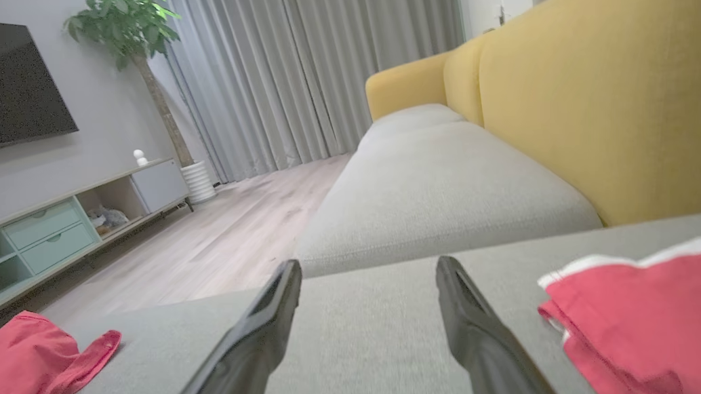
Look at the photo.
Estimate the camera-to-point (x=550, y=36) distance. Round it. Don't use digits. Seventy centimetres.
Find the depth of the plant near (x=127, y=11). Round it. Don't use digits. Two hundred seventy-nine centimetres.
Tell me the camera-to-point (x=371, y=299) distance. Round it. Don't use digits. Thirty-four centimetres.
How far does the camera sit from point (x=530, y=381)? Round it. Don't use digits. Six centimetres.
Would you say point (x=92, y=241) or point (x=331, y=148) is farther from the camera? Point (x=331, y=148).
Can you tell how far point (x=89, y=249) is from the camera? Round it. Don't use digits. Two hundred six centimetres.
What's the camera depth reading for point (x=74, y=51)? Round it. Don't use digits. Two hundred seventy-five centimetres.
